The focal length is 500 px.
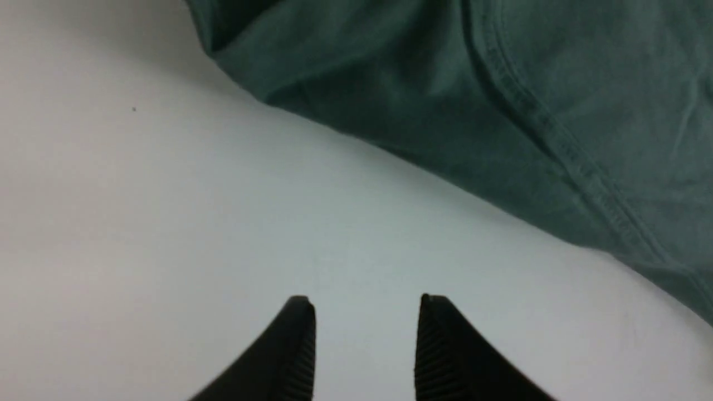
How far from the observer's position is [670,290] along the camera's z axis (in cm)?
19.5

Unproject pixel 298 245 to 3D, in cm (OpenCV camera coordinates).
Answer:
(-1.9, 1.3, 16.1)

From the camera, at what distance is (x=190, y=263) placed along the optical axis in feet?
0.515

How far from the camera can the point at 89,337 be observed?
0.161m

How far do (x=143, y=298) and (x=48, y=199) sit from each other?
0.132 ft

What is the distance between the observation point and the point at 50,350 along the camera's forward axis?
0.526ft

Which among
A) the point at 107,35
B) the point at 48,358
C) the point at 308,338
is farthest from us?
the point at 48,358

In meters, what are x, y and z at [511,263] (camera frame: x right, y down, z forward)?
(0.054, 0.020, 0.178)

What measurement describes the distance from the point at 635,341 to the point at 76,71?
0.218 metres

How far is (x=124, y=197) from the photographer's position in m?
0.146

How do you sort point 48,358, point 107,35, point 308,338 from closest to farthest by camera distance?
point 308,338, point 107,35, point 48,358

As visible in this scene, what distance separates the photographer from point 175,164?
14.4cm

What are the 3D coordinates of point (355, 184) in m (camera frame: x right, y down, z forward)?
(-0.001, -0.007, 0.156)

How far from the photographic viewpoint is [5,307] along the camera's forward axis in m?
0.152

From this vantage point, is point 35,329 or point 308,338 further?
point 35,329

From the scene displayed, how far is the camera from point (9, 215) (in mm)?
142

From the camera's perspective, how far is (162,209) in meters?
0.149

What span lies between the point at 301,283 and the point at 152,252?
47 mm

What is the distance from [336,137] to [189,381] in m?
0.099

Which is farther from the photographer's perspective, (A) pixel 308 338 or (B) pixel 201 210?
(B) pixel 201 210

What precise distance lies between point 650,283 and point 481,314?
6.9 cm

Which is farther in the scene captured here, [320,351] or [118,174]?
[320,351]
